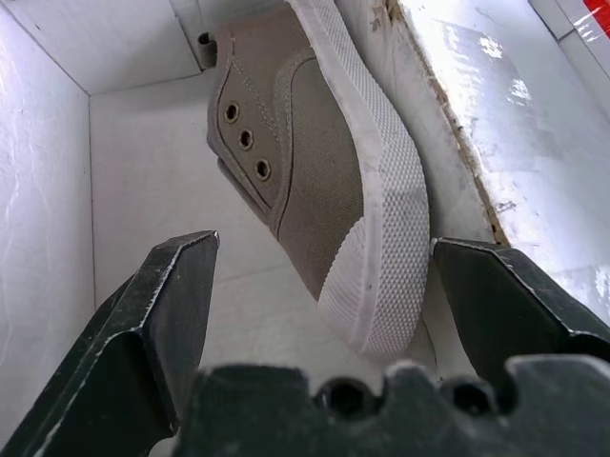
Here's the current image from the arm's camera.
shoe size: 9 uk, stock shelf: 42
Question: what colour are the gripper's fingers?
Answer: the gripper's fingers are black.

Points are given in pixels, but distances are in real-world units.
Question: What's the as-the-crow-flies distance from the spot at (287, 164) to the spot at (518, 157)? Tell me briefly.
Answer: Straight line: 6.8 centimetres.

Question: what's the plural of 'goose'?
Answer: geese

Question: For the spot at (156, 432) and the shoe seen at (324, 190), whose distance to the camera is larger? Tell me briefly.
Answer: The shoe seen at (324, 190).

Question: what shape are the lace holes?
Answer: the lace holes are round.

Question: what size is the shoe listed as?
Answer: the shoe is listed as a uk size 9.

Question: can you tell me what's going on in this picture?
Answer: a black gripper is reaching into a white box with a brownish canvas shoe resting on its side against the wall.

